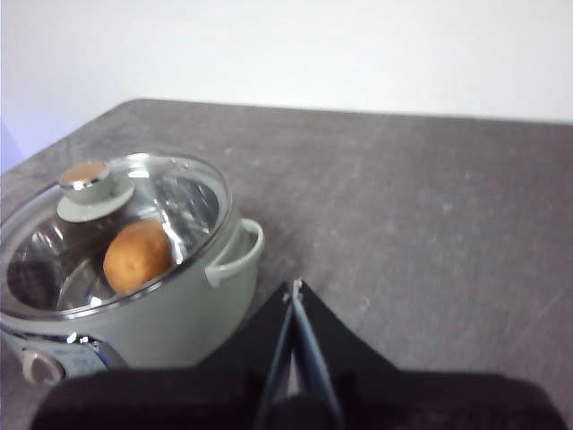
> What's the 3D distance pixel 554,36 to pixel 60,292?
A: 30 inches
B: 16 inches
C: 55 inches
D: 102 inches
A
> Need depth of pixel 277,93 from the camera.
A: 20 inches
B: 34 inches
B
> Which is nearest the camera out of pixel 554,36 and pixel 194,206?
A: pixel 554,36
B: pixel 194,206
B
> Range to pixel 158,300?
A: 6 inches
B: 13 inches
B
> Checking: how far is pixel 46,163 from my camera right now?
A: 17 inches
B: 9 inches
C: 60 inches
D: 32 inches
D
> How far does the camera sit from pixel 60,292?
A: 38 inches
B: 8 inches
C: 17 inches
C
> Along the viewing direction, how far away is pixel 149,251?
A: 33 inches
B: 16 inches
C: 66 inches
B
